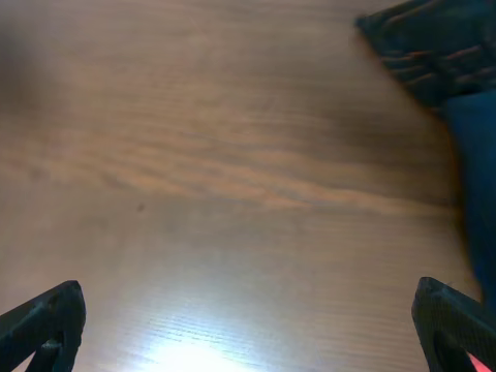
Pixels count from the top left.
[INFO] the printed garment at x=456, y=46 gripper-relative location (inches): 8 right, 2 up, 11 forward
